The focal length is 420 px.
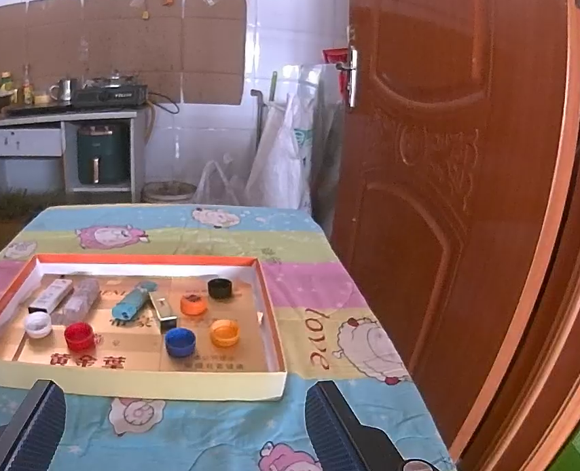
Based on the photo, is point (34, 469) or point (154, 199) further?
point (154, 199)

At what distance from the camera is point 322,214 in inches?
72.47

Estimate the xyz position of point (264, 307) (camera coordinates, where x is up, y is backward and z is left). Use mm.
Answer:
(-80, -464, 28)

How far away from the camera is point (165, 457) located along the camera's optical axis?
26.9 cm

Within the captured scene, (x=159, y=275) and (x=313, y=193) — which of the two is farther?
(x=313, y=193)

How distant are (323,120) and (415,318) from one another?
4.002 feet

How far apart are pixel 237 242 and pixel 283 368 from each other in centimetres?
34.0

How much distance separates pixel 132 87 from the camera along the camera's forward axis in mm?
1656

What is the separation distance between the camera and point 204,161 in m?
2.25

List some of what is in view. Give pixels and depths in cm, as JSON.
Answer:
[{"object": "blue lighter", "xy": [132, 302], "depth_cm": 43.3}, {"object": "shallow cardboard tray", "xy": [122, 380], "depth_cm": 31.0}]

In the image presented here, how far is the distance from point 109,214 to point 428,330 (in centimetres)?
67.0

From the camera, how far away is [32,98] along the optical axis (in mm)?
1910

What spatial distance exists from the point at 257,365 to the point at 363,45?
0.98 m

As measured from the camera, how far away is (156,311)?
1.363ft

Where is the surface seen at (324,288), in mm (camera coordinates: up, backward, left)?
(-70, -557, -48)

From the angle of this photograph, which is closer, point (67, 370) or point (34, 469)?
point (34, 469)

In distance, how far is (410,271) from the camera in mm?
897

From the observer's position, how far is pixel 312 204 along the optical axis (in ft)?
6.18
